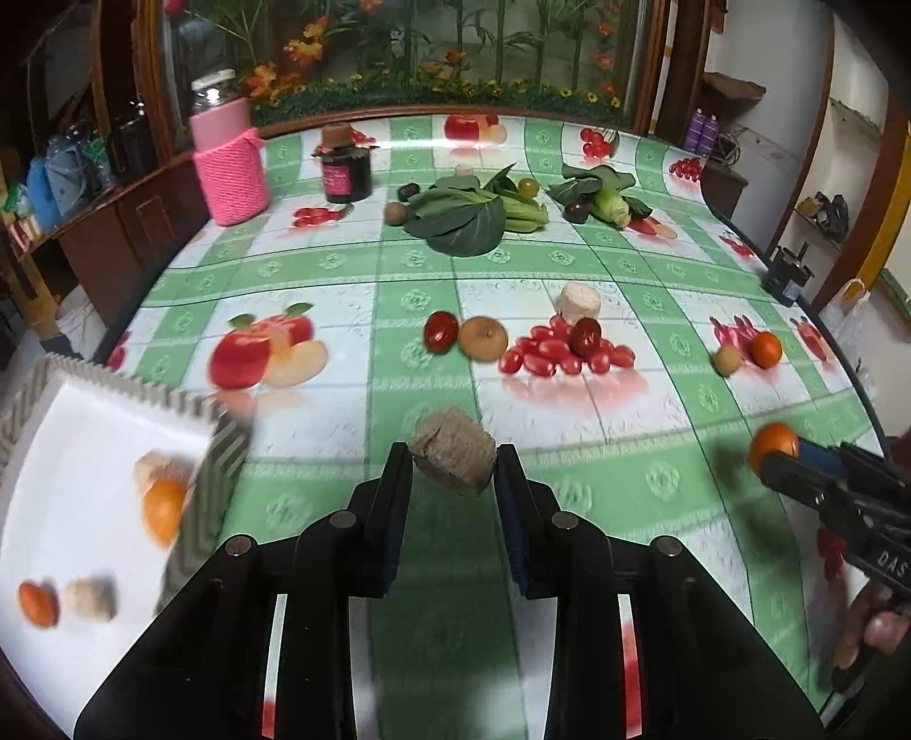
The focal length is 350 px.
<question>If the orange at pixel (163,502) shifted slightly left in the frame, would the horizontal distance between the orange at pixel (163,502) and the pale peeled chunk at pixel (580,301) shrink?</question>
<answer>No</answer>
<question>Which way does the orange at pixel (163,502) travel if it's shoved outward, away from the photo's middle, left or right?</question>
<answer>Left</answer>
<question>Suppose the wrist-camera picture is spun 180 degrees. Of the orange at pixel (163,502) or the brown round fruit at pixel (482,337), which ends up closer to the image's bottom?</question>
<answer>The brown round fruit</answer>
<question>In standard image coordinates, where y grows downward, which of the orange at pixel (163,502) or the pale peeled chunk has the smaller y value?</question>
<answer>The pale peeled chunk</answer>
